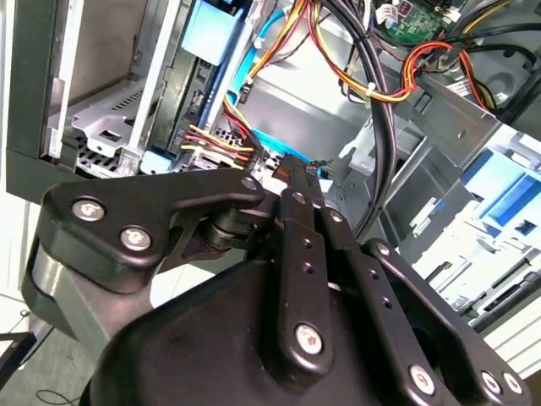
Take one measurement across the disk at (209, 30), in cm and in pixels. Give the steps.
True span ≈ 2.2 cm
Endpoints: (188, 22), (230, 38)
Span in pixels = sqrt((230 - 188)^2 + (38 - 22)^2) = 45 px
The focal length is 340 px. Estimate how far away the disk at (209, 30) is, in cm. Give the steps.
Depth = focal length * true span / span in pixels = 340 * 2.2 / 45 = 16.6 cm
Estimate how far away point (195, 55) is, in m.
0.179
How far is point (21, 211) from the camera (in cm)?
44.5
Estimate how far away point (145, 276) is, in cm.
7.0
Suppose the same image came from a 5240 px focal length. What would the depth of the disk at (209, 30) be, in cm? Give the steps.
Depth = focal length * true span / span in pixels = 5240 * 2.2 / 45 = 256.2 cm
